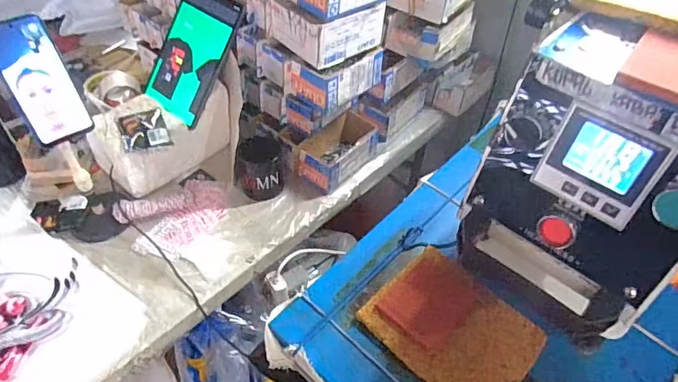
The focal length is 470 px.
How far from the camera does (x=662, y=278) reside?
333 millimetres

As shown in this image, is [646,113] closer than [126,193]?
Yes

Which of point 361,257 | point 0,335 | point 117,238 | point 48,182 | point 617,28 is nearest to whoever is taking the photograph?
point 617,28

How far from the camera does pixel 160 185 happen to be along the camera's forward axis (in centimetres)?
92.7

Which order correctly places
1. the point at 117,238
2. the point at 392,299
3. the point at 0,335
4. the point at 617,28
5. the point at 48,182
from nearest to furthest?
the point at 617,28 → the point at 392,299 → the point at 0,335 → the point at 117,238 → the point at 48,182

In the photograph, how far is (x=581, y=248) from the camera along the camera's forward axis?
36.7 centimetres

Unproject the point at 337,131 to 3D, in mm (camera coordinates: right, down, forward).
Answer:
(-4, -127, 998)

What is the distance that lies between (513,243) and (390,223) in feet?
0.854

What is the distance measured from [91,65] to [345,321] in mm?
1147

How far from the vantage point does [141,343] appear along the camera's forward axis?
0.716 meters

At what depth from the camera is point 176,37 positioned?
92.6cm

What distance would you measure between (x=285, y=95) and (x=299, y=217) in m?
0.231

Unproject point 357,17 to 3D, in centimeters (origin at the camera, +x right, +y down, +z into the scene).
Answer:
(3.1, -29.4, 79.1)

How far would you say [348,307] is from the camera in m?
0.556

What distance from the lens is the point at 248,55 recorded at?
915 millimetres

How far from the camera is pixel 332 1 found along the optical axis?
0.727 m

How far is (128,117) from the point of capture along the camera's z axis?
89.7 cm

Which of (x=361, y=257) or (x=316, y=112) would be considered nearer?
(x=361, y=257)

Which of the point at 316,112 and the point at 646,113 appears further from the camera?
the point at 316,112

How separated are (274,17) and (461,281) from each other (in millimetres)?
548

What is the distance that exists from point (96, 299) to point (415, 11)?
2.560 feet

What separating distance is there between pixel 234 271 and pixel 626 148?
0.634m

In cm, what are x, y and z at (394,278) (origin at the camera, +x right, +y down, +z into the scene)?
(6.7, 10.6, 57.6)
